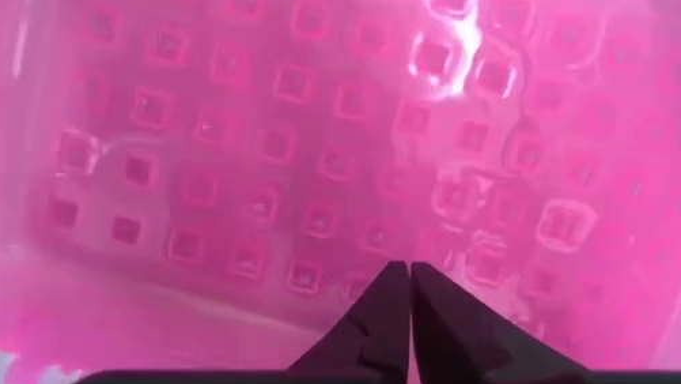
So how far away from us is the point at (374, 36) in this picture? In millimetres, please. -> 123 mm
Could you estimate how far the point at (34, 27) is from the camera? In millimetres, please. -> 123 mm
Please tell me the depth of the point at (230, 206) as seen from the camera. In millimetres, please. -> 128 mm
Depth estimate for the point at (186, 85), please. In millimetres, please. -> 125 mm
